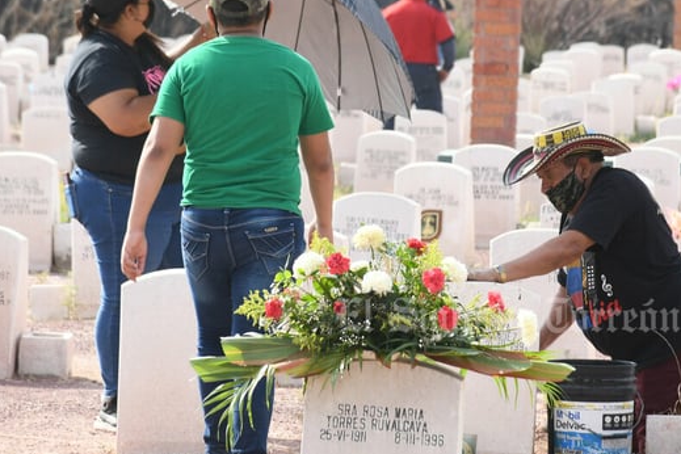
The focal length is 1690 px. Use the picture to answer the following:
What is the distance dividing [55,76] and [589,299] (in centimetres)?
1383

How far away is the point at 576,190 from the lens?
674 centimetres

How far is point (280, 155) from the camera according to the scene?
5.59m

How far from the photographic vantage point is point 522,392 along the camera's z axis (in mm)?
7133

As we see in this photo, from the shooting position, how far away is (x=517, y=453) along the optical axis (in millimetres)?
7013

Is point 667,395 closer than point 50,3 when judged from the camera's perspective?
Yes

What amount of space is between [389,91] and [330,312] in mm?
1965

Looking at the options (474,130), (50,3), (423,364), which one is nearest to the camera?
(423,364)

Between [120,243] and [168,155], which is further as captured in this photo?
[120,243]

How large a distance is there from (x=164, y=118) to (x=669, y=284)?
243cm

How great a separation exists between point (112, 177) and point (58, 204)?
563 cm

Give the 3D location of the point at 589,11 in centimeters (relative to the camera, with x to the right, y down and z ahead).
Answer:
(473, -410, 3192)

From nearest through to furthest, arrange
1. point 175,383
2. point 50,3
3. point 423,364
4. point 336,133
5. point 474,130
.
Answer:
point 423,364 < point 175,383 < point 474,130 < point 336,133 < point 50,3

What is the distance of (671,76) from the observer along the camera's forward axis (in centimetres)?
2392

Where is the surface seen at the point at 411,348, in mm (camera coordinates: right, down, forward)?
(214, 367, 5108)

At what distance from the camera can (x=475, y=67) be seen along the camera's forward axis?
1423 cm

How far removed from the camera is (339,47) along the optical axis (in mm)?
7015

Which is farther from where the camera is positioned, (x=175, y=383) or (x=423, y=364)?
(x=175, y=383)

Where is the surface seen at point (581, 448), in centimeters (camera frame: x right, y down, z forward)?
(98, 90, 680)

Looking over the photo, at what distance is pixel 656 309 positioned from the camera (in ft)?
22.9

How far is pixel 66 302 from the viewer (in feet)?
35.5

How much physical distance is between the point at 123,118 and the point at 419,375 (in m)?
1.96

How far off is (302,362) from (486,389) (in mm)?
2066
